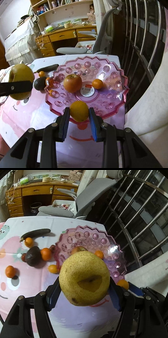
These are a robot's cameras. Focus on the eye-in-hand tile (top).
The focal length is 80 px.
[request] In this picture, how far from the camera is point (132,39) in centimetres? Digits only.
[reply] 44.1
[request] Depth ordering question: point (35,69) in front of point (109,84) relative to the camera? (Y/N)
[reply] N
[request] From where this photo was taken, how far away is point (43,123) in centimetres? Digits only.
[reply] 23.9
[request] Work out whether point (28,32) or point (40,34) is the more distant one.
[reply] point (40,34)
